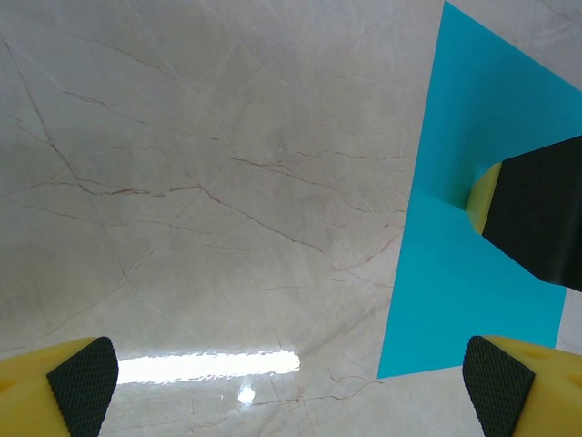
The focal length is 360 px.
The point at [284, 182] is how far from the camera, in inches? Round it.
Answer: about 6in
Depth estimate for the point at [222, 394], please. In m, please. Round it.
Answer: about 0.14m
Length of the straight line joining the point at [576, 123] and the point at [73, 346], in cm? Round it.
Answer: about 32cm
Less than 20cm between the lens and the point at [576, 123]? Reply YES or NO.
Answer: NO
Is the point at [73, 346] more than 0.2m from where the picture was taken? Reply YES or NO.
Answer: NO
